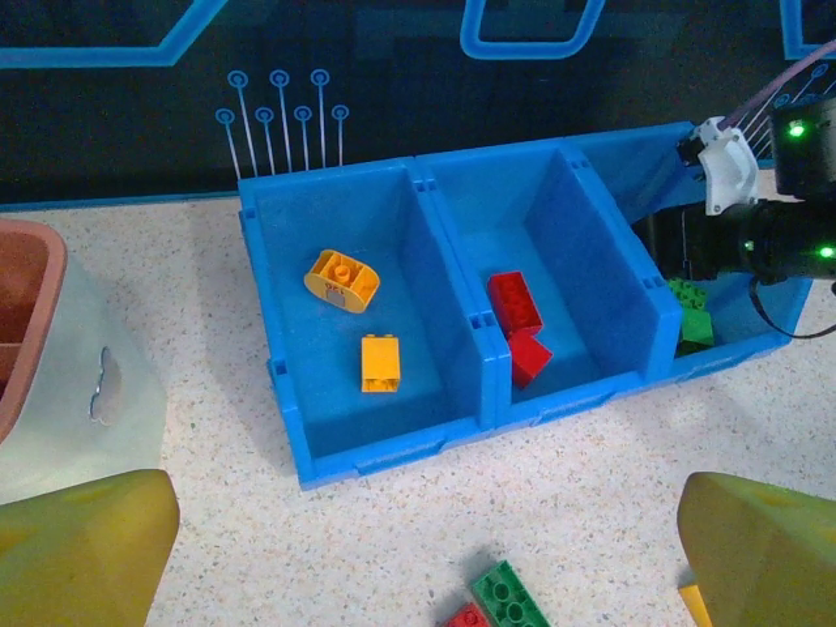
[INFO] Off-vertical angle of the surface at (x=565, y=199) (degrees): 2
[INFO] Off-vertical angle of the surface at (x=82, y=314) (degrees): 3
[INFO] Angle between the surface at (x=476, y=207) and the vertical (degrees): 2
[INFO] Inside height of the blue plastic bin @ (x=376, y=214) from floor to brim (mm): 110
